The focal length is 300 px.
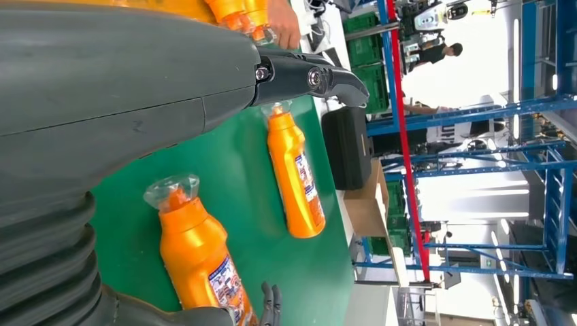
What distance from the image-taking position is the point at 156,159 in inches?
13.77
